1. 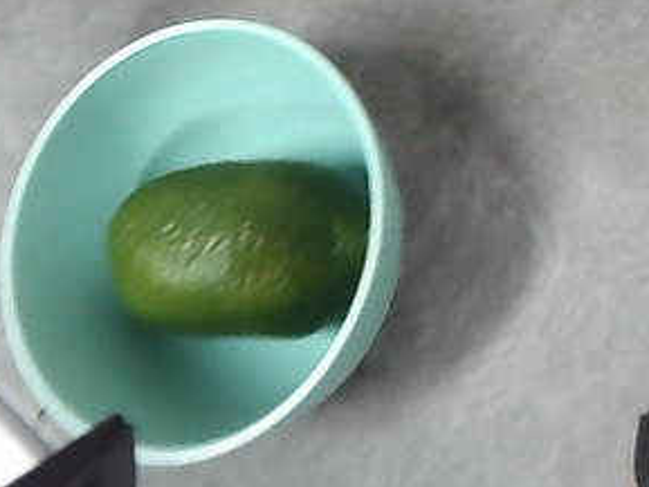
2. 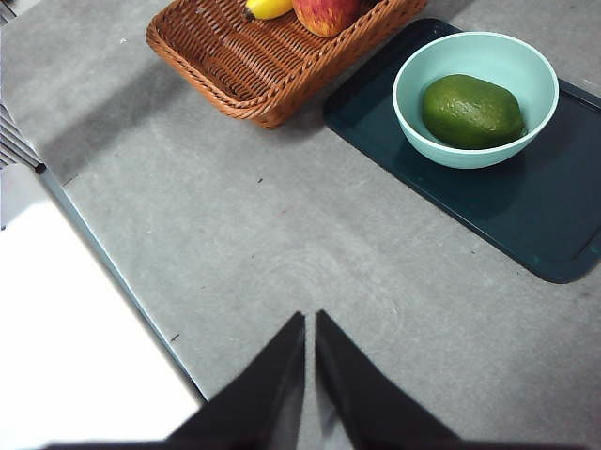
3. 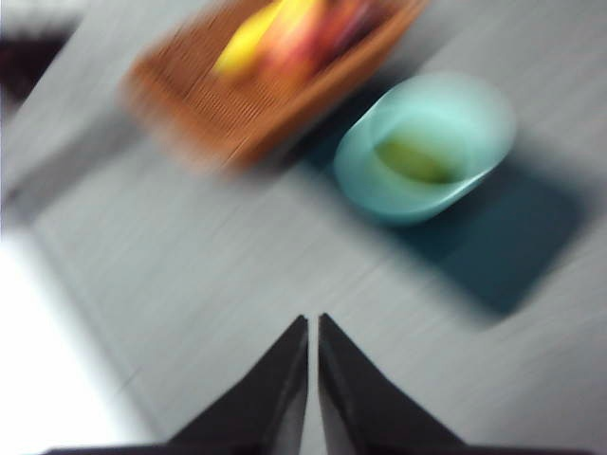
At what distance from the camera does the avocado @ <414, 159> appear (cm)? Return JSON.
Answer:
{"value_cm": 37}
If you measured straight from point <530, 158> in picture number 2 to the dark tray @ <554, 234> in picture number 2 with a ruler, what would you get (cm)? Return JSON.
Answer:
{"value_cm": 7}
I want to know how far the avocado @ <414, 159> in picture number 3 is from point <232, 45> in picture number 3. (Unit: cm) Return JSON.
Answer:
{"value_cm": 26}
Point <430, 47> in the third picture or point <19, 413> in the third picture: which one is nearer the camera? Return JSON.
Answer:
{"value": "point <19, 413> in the third picture"}
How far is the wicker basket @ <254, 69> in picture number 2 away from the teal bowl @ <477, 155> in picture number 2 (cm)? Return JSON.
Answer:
{"value_cm": 26}
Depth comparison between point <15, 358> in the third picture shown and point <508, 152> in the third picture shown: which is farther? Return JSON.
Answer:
{"value": "point <508, 152> in the third picture shown"}
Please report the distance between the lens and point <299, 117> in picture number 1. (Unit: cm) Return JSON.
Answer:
{"value_cm": 30}
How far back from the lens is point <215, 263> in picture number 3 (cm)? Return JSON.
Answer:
{"value_cm": 41}
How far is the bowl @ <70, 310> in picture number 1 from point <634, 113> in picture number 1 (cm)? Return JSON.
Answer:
{"value_cm": 17}
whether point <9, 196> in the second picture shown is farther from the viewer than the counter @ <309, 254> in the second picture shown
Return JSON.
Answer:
{"value": true}
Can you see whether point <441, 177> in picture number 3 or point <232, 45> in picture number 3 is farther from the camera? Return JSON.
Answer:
{"value": "point <232, 45> in picture number 3"}
